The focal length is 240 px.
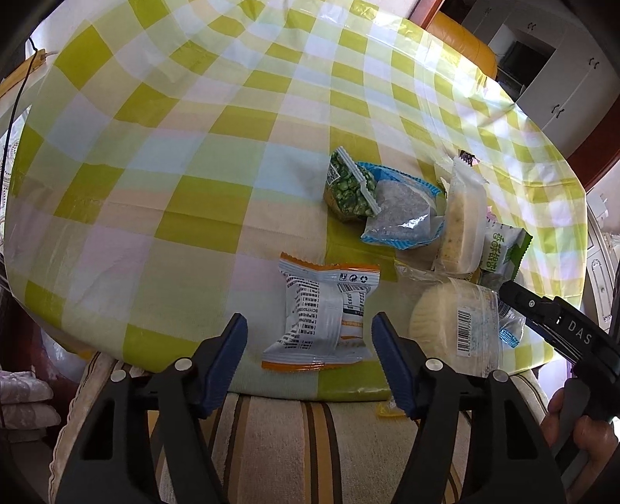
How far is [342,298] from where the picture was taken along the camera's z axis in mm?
119

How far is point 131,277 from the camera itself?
0.376 feet

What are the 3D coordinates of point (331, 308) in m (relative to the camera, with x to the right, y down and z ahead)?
(0.010, 0.024, 0.114)

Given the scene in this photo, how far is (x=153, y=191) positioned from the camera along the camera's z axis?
0.463ft

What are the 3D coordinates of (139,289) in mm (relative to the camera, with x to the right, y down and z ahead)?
(-101, 18, 114)

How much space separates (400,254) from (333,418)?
0.126m

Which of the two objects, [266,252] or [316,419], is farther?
[266,252]

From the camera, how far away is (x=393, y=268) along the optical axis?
0.558ft

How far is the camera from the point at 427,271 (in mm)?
168

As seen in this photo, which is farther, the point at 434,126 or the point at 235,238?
the point at 434,126

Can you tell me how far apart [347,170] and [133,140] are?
0.620ft

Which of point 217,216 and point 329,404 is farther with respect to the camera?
point 217,216

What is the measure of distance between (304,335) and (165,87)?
0.285 m

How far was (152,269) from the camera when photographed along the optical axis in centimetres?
12.1

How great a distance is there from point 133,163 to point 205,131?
71 mm

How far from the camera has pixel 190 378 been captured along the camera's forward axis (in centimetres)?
6.6

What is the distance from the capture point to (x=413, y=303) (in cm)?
16.2

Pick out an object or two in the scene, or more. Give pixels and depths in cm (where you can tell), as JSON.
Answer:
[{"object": "blue-edged clear packet", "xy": [403, 213]}, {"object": "green-checked tablecloth", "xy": [194, 155], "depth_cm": 16.4}, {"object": "round white cake", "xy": [453, 326], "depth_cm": 11.3}, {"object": "striped cushion", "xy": [310, 446], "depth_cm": 8.6}, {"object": "green pea bag", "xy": [349, 190], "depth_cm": 15.0}]
